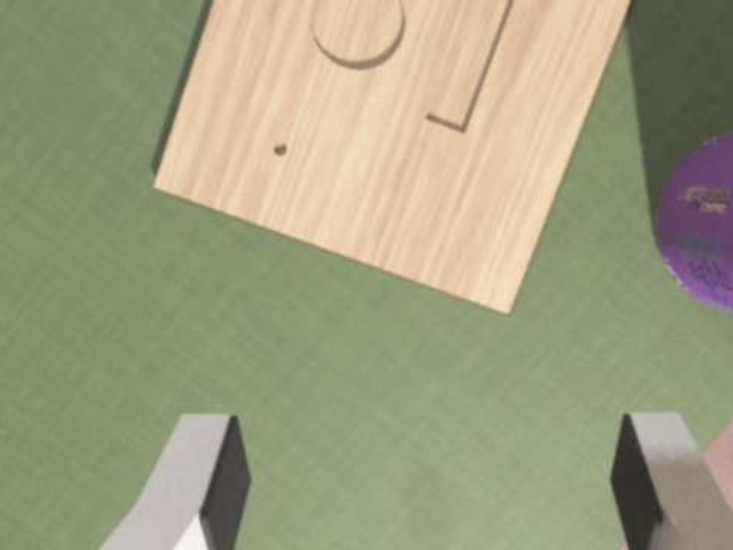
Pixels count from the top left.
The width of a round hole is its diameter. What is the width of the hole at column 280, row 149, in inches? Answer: 0.2 inches
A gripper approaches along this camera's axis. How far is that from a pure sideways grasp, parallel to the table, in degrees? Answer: 82°
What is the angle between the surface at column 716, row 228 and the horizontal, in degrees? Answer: 90°
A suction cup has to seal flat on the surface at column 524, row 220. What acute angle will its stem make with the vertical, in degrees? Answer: 0°
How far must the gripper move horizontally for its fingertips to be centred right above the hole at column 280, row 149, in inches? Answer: 3.2 inches
